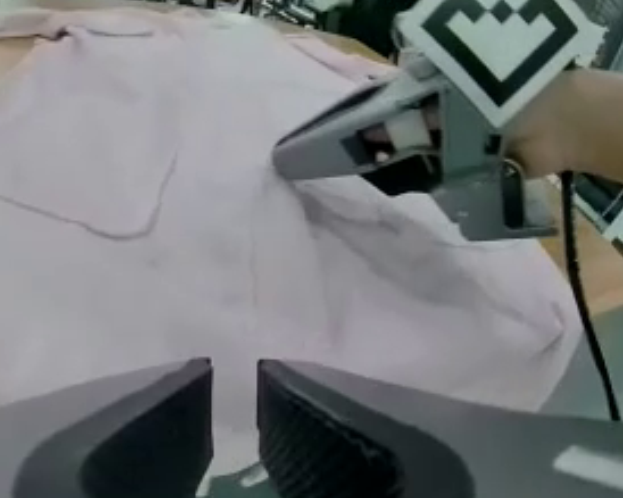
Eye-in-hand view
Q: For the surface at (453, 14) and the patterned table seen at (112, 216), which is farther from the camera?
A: can't see any patterned table
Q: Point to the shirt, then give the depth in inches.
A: (119, 187), 7.6 inches
